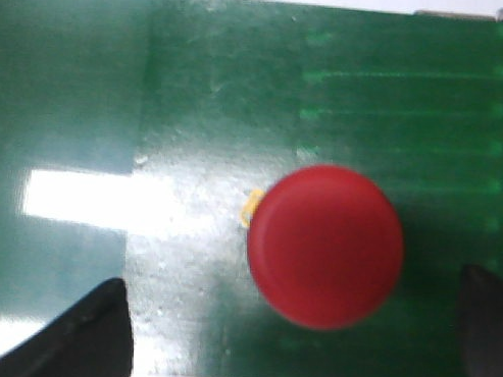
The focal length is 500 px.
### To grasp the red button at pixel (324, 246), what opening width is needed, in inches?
Approximately 1.7 in.

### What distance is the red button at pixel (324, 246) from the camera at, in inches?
I'd estimate 5.3 in.

